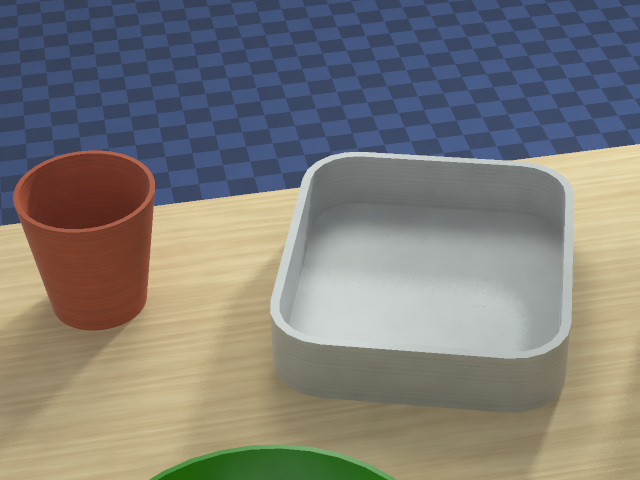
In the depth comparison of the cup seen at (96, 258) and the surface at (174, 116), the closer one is the cup seen at (96, 258).
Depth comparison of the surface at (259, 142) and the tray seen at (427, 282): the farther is the surface at (259, 142).
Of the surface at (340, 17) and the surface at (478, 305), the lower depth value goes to the surface at (478, 305).
